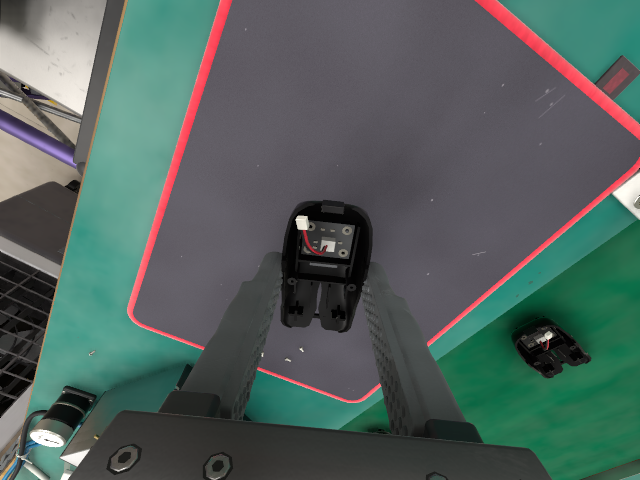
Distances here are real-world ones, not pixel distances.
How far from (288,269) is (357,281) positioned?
4.0 cm

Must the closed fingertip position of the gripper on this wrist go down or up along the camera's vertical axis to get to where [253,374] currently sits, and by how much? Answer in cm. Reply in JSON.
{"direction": "down", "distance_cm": 2.7}

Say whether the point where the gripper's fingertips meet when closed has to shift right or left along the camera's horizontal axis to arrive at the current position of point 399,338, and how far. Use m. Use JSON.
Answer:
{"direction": "right", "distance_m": 0.026}

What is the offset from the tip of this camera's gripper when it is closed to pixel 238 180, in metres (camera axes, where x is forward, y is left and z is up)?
(0.029, 0.056, 0.057)

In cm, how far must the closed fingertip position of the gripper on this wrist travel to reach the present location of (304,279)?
1.3

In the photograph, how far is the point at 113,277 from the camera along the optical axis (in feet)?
0.813

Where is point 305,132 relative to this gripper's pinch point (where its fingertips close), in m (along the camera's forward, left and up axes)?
(0.011, 0.011, 0.083)

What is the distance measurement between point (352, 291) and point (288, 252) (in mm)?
47

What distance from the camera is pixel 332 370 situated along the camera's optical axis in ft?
0.978

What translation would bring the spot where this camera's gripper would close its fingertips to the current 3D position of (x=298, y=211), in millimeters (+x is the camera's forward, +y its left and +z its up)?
(-34, 12, 30)

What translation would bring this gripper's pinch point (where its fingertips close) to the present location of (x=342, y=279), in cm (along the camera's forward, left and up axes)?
(0.9, -1.2, -0.6)

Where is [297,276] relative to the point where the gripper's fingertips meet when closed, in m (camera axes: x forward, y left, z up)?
(-0.004, 0.014, -0.003)

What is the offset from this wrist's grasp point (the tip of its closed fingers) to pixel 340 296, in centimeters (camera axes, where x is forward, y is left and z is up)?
(1.7, -1.1, -1.8)

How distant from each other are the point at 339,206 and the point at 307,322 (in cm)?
9.4

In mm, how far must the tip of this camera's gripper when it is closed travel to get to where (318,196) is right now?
57

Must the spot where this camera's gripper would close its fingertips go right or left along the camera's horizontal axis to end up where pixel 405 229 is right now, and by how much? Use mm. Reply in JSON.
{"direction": "right", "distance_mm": 60}

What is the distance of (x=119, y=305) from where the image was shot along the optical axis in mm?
265

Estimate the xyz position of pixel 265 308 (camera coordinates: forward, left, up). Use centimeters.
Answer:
(11.1, 2.1, -2.6)

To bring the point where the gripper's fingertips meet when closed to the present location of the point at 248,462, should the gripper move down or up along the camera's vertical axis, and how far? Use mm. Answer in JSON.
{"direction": "down", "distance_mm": 20}

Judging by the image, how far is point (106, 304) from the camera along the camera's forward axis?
0.265 meters
